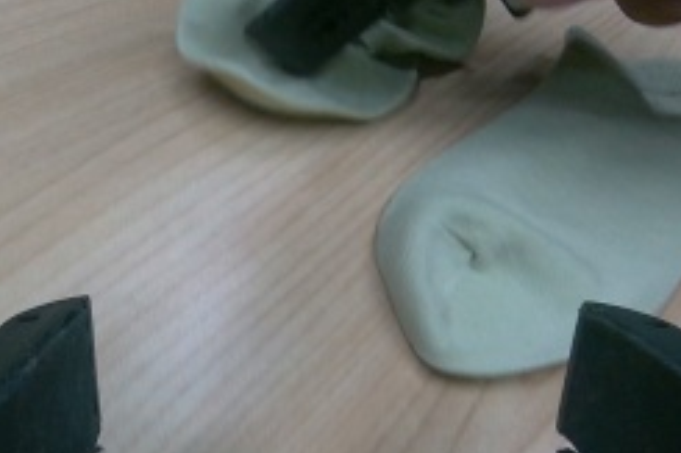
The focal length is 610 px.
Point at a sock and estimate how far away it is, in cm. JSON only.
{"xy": [562, 212], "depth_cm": 18.1}
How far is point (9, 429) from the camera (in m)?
0.067
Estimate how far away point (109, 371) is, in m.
0.132
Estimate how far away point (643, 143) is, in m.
0.208
